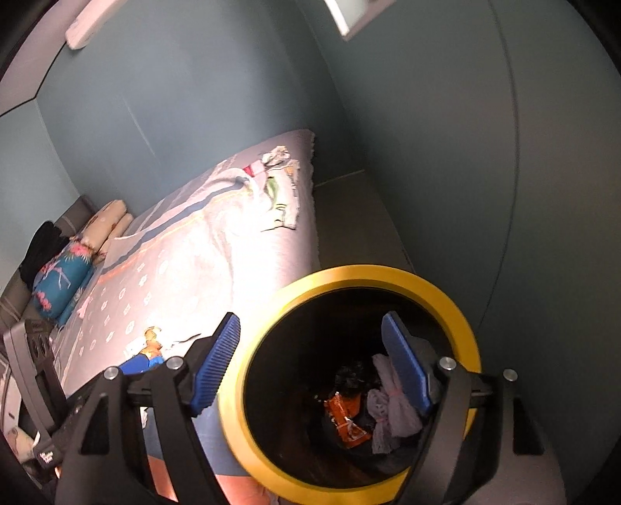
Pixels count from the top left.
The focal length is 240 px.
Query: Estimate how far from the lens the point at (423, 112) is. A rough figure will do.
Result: 334 mm
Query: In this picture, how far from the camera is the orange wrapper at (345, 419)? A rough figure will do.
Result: 323 mm
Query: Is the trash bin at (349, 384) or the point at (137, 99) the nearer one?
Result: the trash bin at (349, 384)
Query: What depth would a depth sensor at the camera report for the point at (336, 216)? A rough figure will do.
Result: 1369 mm
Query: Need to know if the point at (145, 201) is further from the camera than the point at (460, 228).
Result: yes
